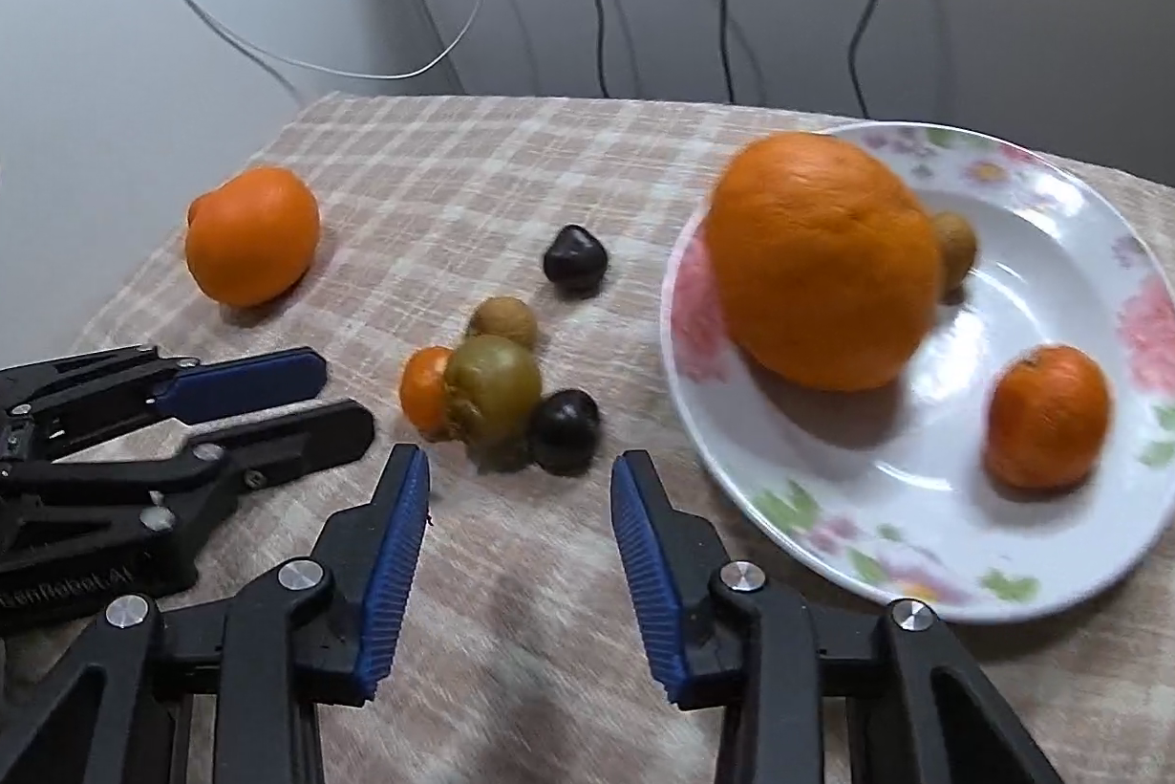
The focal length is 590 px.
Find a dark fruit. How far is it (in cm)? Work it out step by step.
Location: (566, 419)
Opposite edges: (527, 430), (601, 434)
Span in the image = √((601 − 527)² + (434 − 430)²) = 74 px
True span ≈ 2.2 cm
Depth = focal length × true span / span in the image = 590 × 2.2 / 74 = 17.5 cm
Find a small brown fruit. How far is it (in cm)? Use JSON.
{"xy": [956, 246], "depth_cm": 15.0}
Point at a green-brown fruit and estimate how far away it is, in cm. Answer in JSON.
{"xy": [493, 381], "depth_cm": 17.2}
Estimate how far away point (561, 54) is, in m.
0.535
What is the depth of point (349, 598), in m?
0.073
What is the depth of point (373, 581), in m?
0.077
